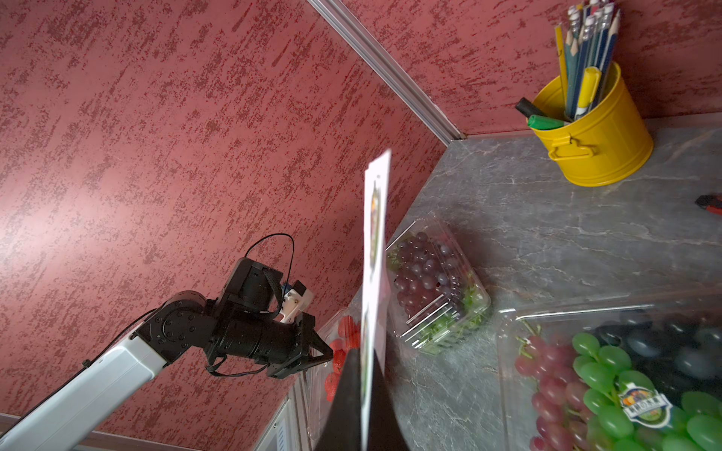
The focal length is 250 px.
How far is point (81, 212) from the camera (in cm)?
47.7
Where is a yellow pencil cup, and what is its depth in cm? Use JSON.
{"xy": [600, 147], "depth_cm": 29.6}
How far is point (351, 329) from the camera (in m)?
0.514
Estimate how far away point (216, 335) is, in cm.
33.9
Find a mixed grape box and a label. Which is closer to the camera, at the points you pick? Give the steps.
Mixed grape box: at (440, 303), depth ≈ 35.1 cm
Label: at (645, 404), depth ≈ 16.8 cm
Comparison: 16.8 < 35.1
Answer: label
